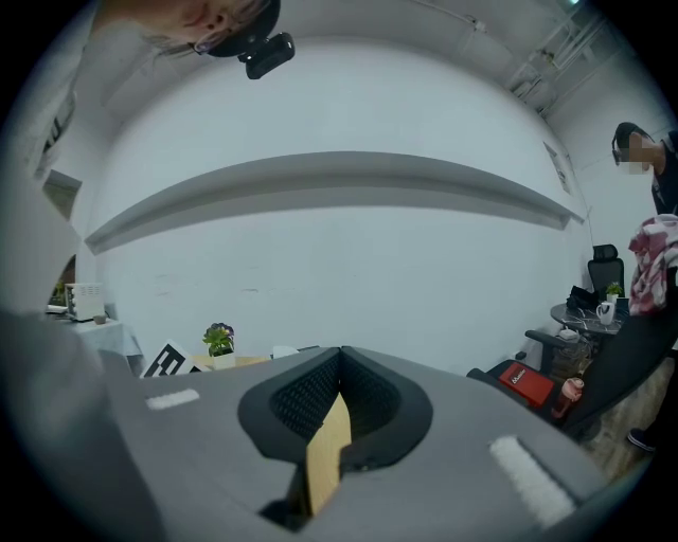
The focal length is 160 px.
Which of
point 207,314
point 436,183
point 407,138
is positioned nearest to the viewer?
point 407,138

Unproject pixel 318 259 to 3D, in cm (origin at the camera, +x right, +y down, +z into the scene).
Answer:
(-9.4, -3.5, 65.0)

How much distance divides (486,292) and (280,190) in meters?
1.146

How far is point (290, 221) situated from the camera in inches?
25.72

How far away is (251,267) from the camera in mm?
640

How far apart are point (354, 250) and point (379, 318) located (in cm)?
30.3

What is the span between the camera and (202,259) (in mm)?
633

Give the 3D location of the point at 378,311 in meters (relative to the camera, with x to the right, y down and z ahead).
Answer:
(0.156, 0.181, 0.644)

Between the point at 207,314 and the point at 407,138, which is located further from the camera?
the point at 207,314

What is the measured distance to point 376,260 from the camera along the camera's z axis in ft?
2.153

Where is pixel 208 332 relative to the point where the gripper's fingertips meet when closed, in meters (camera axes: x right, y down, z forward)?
(-0.398, 0.143, 0.278)

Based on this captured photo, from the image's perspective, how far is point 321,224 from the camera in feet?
2.155

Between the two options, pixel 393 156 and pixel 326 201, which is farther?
pixel 326 201

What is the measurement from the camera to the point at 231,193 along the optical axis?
64.9cm

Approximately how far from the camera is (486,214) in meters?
0.690

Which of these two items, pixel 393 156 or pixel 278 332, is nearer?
pixel 393 156

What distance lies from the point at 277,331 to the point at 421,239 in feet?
2.451

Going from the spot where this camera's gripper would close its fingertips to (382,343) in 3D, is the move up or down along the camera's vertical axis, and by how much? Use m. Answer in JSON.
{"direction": "down", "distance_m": 0.269}

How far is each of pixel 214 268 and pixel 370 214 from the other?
29.71 inches

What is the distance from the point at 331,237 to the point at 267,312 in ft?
1.372

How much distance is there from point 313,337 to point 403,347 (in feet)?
1.294

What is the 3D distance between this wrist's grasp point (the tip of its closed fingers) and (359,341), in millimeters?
591

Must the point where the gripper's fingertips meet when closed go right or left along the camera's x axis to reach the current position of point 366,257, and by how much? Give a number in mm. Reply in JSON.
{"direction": "right", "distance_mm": 109}

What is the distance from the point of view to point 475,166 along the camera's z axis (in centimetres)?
52.9

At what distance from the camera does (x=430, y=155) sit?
1.709 ft

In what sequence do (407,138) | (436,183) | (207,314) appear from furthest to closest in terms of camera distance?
(436,183)
(207,314)
(407,138)

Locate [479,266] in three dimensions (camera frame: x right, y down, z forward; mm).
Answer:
(706, -11, 671)
